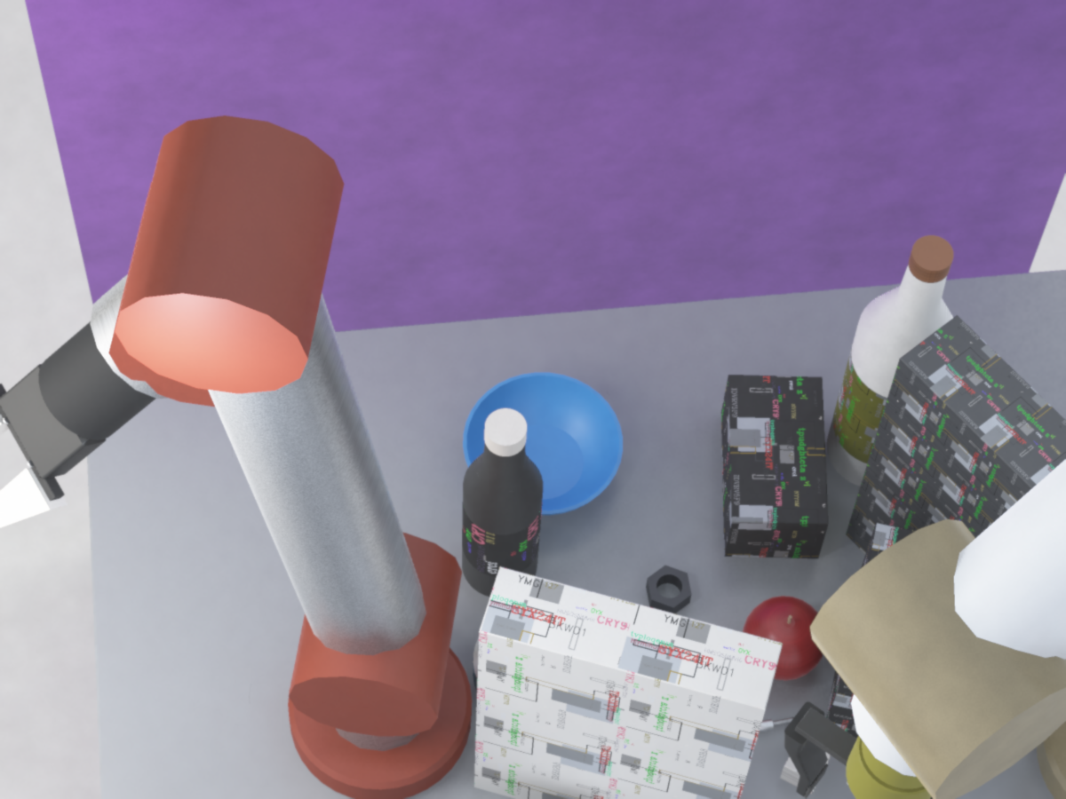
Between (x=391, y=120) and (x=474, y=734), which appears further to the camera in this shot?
(x=391, y=120)

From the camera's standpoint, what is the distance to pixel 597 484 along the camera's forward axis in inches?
84.08

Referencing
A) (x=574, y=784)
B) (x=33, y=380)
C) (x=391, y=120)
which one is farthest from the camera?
(x=391, y=120)

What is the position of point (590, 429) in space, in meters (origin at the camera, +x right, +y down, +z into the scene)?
(0.046, 0.024, 2.167)

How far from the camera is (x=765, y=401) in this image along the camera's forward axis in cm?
212.6

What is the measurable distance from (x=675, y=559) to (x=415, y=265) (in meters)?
0.491

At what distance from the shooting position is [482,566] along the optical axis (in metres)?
2.065

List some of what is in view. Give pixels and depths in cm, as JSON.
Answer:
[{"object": "bottle", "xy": [501, 505], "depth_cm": 197.6}]

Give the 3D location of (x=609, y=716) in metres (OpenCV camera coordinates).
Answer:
(0.053, 0.217, 1.838)

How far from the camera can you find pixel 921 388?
189.1 cm

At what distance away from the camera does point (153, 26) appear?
2.122 meters

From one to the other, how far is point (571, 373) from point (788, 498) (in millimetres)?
229

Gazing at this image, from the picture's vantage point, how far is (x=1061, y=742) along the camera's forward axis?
2027 mm

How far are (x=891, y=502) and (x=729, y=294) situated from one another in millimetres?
594

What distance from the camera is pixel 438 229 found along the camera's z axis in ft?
7.992

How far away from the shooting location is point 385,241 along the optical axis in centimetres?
244.3

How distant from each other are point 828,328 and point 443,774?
50.8 centimetres

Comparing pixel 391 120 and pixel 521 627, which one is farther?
pixel 391 120
